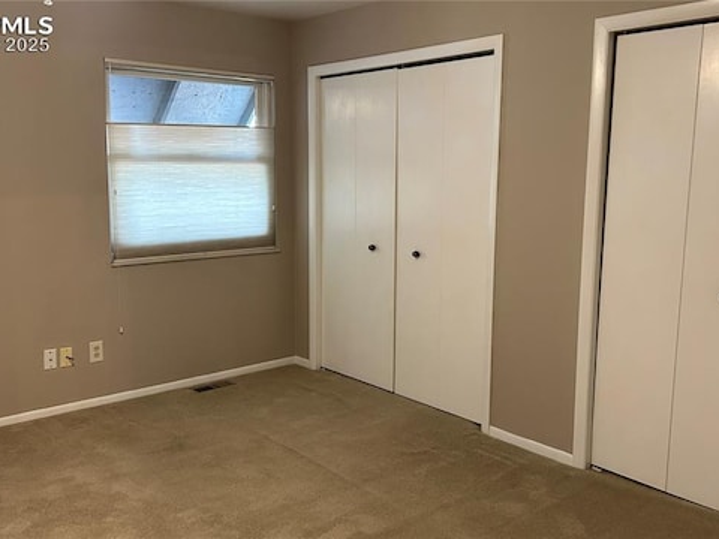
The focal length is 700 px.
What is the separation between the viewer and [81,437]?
351 cm

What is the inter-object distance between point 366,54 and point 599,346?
7.01 ft

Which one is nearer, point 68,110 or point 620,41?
point 620,41

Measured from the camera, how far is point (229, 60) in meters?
4.30

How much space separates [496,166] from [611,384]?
1.15 meters

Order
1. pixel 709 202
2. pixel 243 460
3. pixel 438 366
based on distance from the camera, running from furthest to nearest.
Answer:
pixel 438 366 → pixel 243 460 → pixel 709 202

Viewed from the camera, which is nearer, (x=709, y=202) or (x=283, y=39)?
(x=709, y=202)

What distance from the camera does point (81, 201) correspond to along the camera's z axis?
380 centimetres

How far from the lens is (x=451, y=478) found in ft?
10.2

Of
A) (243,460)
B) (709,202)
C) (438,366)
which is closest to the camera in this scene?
(709,202)

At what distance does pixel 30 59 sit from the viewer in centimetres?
354

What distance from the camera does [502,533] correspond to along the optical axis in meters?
2.66

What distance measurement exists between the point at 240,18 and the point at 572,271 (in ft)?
8.47

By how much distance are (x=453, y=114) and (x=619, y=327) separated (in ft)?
4.55

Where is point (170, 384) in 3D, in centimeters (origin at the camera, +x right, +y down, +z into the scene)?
(-118, 71, 429)

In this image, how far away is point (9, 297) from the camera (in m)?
3.62

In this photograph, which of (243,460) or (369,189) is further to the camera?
(369,189)

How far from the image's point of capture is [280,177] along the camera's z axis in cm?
467

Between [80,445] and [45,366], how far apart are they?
604 mm

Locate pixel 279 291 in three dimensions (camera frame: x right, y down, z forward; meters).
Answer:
(-0.55, 0.15, 4.77)

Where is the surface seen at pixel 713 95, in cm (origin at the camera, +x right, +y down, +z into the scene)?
(135, -67, 269)

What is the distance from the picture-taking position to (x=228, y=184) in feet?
14.4

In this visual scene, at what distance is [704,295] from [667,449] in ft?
2.25
